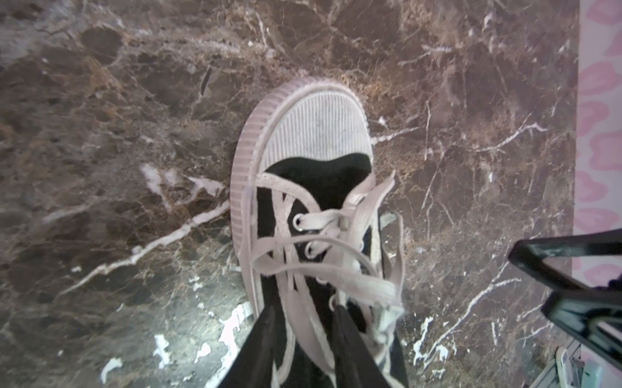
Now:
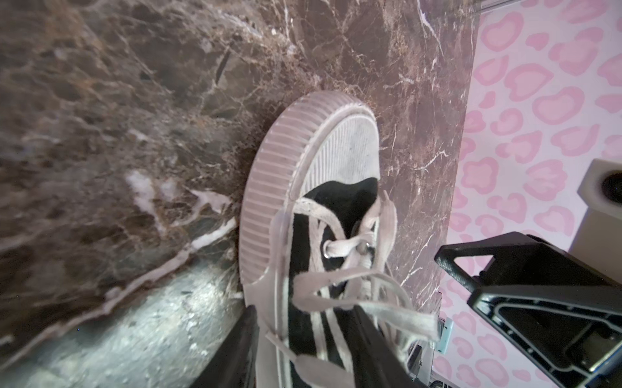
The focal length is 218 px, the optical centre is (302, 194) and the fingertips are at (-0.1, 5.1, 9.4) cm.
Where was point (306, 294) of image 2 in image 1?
[257, 255]
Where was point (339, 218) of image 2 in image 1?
[312, 193]
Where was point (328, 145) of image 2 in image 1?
[286, 123]
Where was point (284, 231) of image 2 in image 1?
[250, 203]
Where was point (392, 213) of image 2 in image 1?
[383, 188]
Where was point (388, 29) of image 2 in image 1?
[395, 4]
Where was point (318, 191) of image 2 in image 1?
[284, 168]
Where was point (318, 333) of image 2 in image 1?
[289, 301]
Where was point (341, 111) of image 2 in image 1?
[300, 92]
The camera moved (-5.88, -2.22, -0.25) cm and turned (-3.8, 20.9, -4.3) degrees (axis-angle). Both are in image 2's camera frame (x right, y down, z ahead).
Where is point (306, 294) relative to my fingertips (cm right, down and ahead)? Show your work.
Same point in image 1: (257, 255)
Lens distortion: small
Without the rotation = (257, 255) rotated by (3.8, -20.9, 4.3) degrees = (160, 241)
Parallax in x = 160 - 306 = -146 px
Pixels from centre = 160 - 302 = -142 px
Depth = (focal length * move right - pixels from centre * move ahead) / parallax = (218 * (-5.88) - (-142) * (-0.25)) / (-146) = (-1281.84 - 35.5) / (-146) = -1317.34 / (-146) = 9.0 cm
Right of the camera: about 0.2 cm
Down from the camera: about 3.9 cm
Offset = (right, down, depth) - fingertips = (0.2, 3.9, 9.0) - (-0.1, 5.1, 9.4) = (0.3, -1.2, -0.4) cm
Between the fingers? maybe
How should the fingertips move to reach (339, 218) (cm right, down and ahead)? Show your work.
Same point in image 1: (312, 193)
Lens distortion: small
Without the rotation = (312, 193) rotated by (3.8, -20.9, 4.3) degrees = (231, 176)
Parallax in x = 231 - 339 = -108 px
Pixels from centre = 231 - 302 = -71 px
Depth = (focal length * move right - pixels from centre * move ahead) / parallax = (218 * (-5.88) - (-71) * (-0.25)) / (-108) = (-1281.84 - 17.75) / (-108) = -1299.59 / (-108) = 12.0 cm
Right of the camera = (x - centre x) * depth / focal length = (339 - 302) * 12.0 / 218 = 2.0 cm
Down from the camera = (y - centre y) * depth / focal length = (218 - 194) * 12.0 / 218 = 1.3 cm
Offset = (right, down, depth) - fingertips = (2.0, 1.3, 12.0) - (-0.1, 5.1, 9.4) = (2.1, -3.8, 2.6) cm
Between the fingers? no
